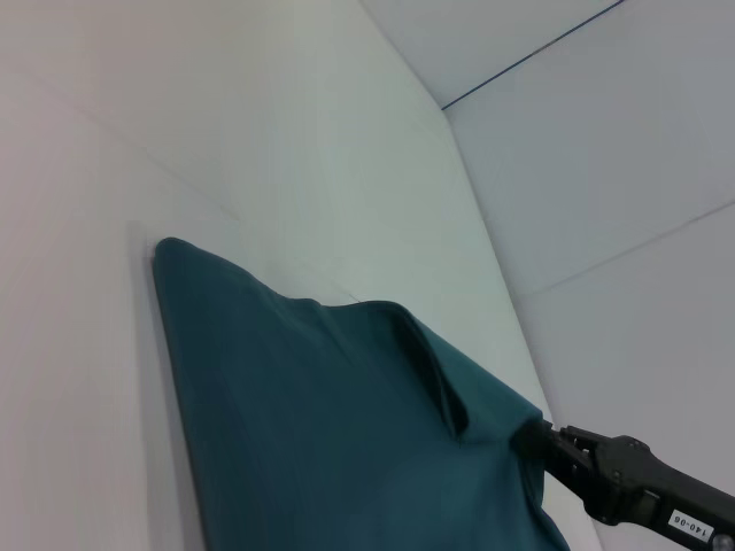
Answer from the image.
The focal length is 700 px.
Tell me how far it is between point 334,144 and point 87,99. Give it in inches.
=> The distance is about 12.0 in.
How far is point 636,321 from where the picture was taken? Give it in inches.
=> Roughly 34.2 in from the viewpoint.
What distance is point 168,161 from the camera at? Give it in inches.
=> Looks like 14.8 in.
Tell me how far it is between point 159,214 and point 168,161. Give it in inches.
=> Estimated: 1.7 in.
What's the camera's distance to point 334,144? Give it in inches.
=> Maybe 24.5 in.
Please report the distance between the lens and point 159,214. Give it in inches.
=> The depth is 13.7 in.
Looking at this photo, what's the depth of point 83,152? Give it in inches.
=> Depth: 12.6 in.
